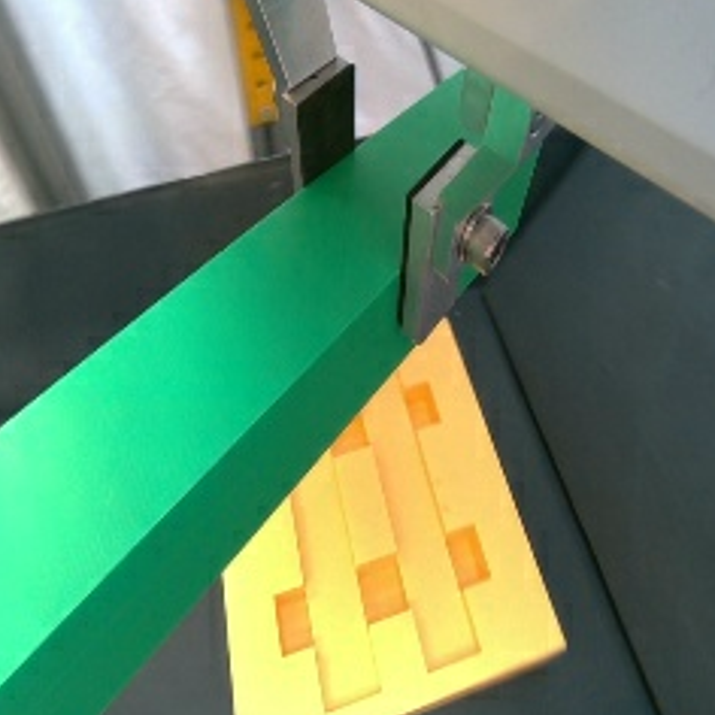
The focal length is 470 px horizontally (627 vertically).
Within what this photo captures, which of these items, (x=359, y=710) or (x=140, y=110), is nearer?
(x=359, y=710)

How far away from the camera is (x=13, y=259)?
1.223ft

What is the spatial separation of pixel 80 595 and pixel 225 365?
4.6 centimetres

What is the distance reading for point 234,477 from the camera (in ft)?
0.351

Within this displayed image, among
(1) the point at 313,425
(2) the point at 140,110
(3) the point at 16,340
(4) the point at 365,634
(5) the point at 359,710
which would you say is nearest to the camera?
(1) the point at 313,425

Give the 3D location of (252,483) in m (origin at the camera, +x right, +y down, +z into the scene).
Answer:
(-0.025, 0.023, 0.114)

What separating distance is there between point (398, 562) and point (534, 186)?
31.2 centimetres

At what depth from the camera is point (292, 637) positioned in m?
0.334

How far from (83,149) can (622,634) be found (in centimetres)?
58.6

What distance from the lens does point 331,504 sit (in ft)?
1.255

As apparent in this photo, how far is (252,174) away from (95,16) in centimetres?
18.2

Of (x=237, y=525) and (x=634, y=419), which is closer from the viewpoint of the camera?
(x=237, y=525)

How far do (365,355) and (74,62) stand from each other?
0.435 meters

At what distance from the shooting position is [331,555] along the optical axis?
365mm

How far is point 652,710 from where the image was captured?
0.361 m

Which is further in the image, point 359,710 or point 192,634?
point 192,634

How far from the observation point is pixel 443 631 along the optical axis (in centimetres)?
33.9

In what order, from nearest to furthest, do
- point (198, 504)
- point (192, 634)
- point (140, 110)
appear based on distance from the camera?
point (198, 504), point (192, 634), point (140, 110)

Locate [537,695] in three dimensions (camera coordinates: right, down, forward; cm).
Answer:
(13.9, 19.6, 36.4)

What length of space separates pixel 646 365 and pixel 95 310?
1.576ft

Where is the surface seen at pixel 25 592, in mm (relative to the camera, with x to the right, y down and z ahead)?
(-60, 32, 83)

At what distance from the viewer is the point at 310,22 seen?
0.133m

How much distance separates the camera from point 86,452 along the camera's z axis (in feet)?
0.323
